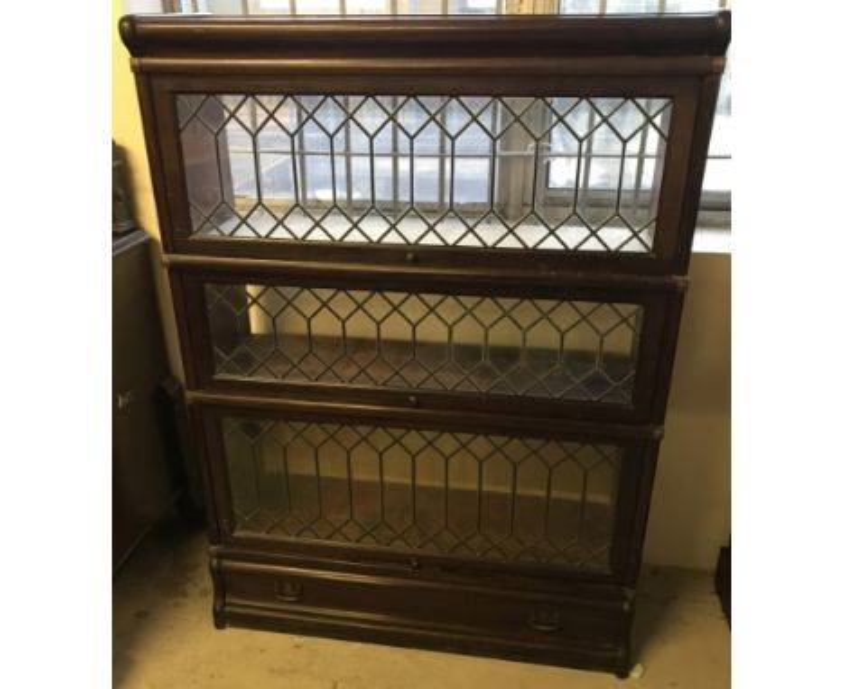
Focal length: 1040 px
closer to viewer the top molding of bookcase at (x=428, y=44) vs the dark wood bookcase at (x=430, y=311): top molding of bookcase
z offset the spot at pixel (x=138, y=381) from the spot at pixel (x=488, y=273) (metres): 0.40
proximity winner the spot at pixel (x=141, y=330) vs the spot at pixel (x=522, y=184): spot at pixel (x=522, y=184)
line length the dark wood bookcase at (x=430, y=311) to the spot at pixel (x=138, y=381) (metres): 0.67
